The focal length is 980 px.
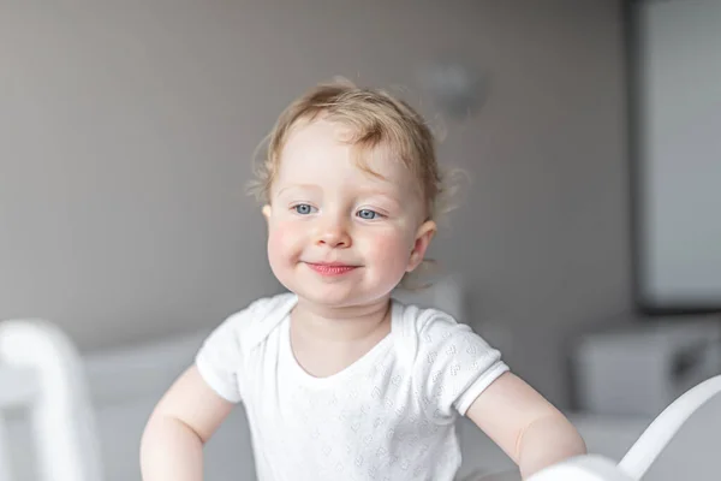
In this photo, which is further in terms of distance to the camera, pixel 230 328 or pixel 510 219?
pixel 510 219

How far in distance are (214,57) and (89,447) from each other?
1.35m

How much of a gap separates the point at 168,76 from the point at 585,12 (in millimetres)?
2072

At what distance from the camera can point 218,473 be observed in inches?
71.3

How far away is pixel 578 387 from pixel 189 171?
1.97 m

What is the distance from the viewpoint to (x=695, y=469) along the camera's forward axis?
74 cm

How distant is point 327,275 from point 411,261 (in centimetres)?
13

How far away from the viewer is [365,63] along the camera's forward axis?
2.60m

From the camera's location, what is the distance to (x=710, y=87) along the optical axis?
3.60m

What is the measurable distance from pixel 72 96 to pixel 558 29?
6.90 feet

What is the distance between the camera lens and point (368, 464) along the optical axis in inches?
38.7

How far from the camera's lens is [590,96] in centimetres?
363

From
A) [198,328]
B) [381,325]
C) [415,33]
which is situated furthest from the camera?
[415,33]

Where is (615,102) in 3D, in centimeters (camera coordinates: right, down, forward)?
(98, -53, 377)

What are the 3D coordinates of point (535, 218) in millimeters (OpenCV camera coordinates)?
(595, -76, 3340)

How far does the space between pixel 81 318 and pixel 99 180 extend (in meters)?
0.26

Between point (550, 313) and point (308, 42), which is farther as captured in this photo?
point (550, 313)

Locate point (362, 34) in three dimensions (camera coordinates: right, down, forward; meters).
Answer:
(0.00, -0.55, 2.60)

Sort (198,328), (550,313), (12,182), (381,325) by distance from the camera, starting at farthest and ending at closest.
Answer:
(550,313)
(198,328)
(12,182)
(381,325)

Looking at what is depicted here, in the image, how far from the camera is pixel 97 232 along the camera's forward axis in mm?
1885

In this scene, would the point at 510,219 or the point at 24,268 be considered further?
the point at 510,219

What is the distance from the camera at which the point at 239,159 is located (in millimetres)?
2188

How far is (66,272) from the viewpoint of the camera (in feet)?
6.01
